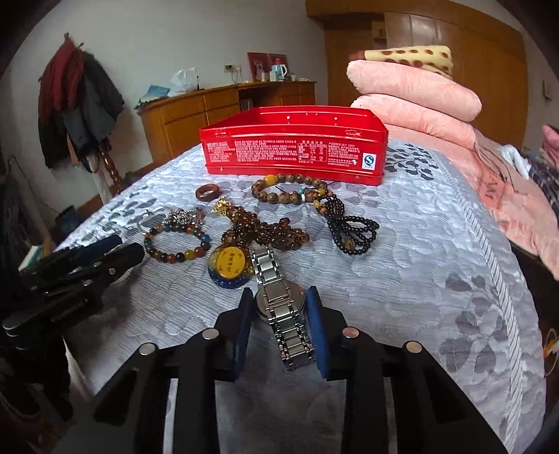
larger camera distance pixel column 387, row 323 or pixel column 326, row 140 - pixel column 326, row 140
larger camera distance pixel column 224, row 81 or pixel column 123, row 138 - pixel column 224, row 81
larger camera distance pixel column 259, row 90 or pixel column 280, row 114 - pixel column 259, row 90
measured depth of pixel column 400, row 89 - 65 centimetres
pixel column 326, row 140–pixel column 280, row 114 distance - 25 centimetres
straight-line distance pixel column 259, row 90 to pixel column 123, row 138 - 150 centimetres
